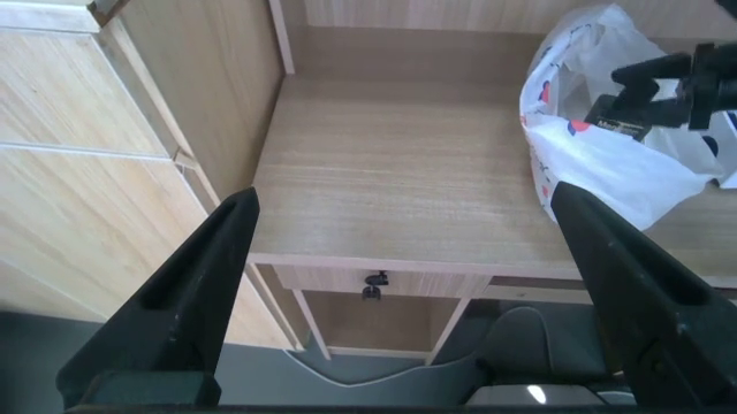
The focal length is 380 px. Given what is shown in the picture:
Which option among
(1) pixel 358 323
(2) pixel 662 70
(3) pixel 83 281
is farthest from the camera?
(1) pixel 358 323

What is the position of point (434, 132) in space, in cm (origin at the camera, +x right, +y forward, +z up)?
(10.0, 55.3, 12.3)

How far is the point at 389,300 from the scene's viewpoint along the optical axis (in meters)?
1.045

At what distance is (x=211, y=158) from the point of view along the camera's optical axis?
0.436 metres

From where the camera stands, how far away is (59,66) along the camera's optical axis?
0.976ft

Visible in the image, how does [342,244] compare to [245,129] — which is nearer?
[342,244]

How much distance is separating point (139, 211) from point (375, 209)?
0.957ft

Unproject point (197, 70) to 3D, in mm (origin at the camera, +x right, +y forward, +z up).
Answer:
(-171, 390, 151)

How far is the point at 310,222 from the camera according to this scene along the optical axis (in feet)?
1.535

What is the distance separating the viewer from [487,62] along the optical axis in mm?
646

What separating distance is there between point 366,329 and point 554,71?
738 millimetres

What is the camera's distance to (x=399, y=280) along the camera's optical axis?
1.694 ft

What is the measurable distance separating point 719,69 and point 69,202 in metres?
0.708

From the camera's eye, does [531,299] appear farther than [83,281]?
No

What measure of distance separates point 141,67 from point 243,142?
20.7cm

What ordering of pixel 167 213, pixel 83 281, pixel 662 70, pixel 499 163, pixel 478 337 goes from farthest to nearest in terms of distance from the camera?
pixel 478 337 → pixel 83 281 → pixel 499 163 → pixel 167 213 → pixel 662 70

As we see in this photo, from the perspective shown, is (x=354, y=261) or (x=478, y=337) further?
(x=478, y=337)

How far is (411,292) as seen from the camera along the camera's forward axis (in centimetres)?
56.1

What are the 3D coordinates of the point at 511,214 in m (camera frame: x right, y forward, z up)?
(0.182, 0.475, 0.005)

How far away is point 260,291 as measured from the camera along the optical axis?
662 mm

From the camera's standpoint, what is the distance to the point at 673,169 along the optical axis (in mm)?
384

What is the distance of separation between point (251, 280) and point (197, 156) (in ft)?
0.880

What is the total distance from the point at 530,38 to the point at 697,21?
28.4 cm
